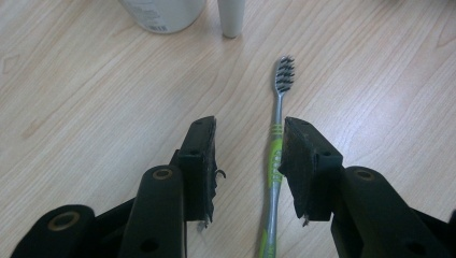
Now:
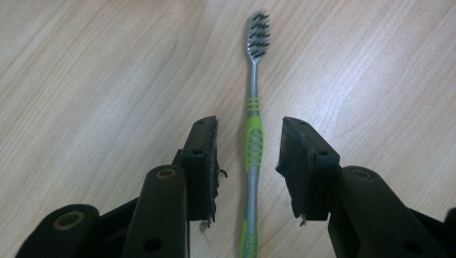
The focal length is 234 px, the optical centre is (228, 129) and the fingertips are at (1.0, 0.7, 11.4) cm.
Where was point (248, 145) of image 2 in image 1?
[271, 164]
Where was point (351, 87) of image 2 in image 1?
[361, 121]
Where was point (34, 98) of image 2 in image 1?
[96, 112]
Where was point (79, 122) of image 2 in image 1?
[129, 134]
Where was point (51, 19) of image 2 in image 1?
[120, 53]
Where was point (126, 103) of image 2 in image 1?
[170, 122]
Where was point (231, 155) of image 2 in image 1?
[256, 172]
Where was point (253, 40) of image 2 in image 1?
[280, 78]
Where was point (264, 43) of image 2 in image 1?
[289, 81]
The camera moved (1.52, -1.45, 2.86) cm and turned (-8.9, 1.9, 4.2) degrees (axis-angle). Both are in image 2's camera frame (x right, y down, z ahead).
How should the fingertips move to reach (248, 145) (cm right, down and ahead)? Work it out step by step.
In image 1: (271, 164)
Lens distortion: small
Corrected for the turn = (271, 164) rotated by (8.9, -1.9, -4.2) degrees = (264, 124)
Shift in y = 124 − 145 = -21 px
Pixels from centre = 124 − 129 = -5 px
Depth = (focal length × move down − pixels from centre × move ahead) ÷ shift = (234 × (-1.45) − (-5) × 2.86) ÷ (-21) = (-339.3 − (-14.3)) ÷ (-21) = -325 ÷ (-21) = 15.5 cm
Right of the camera = (x − centre x) × depth ÷ focal length = (248 − 228) × 15.5 ÷ 234 = 1.3 cm
Down from the camera = (y − centre y) × depth ÷ focal length = (145 − 129) × 15.5 ÷ 234 = 1.1 cm
Offset = (right, down, depth) − fingertips = (1.3, 1.1, 15.5) − (1.0, 0.7, 11.4) = (0.3, 0.4, 4.1) cm
Between the fingers? no
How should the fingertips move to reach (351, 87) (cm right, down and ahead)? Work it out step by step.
In image 1: (361, 121)
Lens distortion: small
Corrected for the turn = (361, 121) rotated by (8.9, -1.9, -4.2) degrees = (351, 75)
Shift in y = 75 − 87 = -12 px
Pixels from centre = 75 − 129 = -54 px
Depth = (focal length × move down − pixels from centre × move ahead) ÷ shift = (234 × (-1.45) − (-54) × 2.86) ÷ (-12) = (-339.3 − (-154.44)) ÷ (-12) = -184.86 ÷ (-12) = 15.4 cm
Right of the camera = (x − centre x) × depth ÷ focal length = (351 − 228) × 15.4 ÷ 234 = 8.1 cm
Down from the camera = (y − centre y) × depth ÷ focal length = (87 − 129) × 15.4 ÷ 234 = -2.8 cm
Offset = (right, down, depth) − fingertips = (8.1, -2.8, 15.4) − (1.0, 0.7, 11.4) = (7.1, -3.5, 4.0) cm
Between the fingers? no
